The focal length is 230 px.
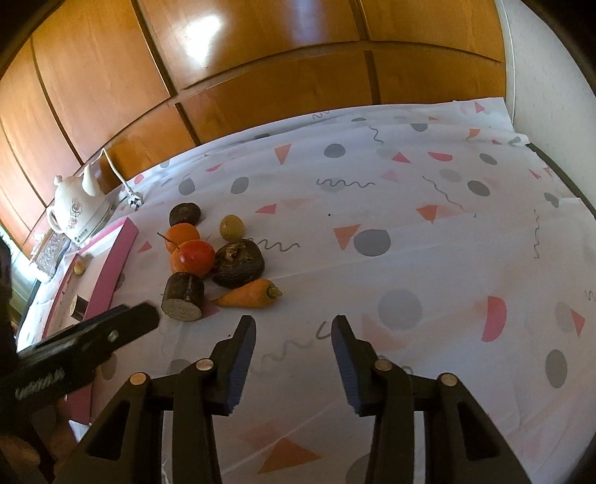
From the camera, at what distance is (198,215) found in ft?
0.885

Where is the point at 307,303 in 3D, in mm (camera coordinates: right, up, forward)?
(11, -31, 161)

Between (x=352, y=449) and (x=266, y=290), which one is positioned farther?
(x=266, y=290)

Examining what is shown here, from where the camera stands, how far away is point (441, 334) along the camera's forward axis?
4.64 inches

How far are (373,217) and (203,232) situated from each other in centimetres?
18.6

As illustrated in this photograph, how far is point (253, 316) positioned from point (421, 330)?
0.118m

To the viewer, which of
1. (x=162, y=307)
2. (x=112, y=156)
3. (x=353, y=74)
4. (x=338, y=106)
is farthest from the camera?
(x=112, y=156)

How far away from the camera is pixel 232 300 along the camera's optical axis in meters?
0.169

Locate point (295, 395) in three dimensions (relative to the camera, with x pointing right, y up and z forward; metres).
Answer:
(0.002, -0.081, 0.120)

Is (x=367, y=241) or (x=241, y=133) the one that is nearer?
(x=367, y=241)

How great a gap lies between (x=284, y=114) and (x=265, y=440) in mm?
483

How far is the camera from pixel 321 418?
0.351 feet

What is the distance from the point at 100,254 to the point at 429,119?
65.3 cm

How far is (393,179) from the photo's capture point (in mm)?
229

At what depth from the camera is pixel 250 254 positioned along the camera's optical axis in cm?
18.2

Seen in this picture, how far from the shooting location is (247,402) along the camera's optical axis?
0.122 m

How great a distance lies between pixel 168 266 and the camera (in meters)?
0.230

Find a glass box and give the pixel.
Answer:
(51, 250)

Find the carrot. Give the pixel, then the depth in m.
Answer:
[247, 294], 0.161 m
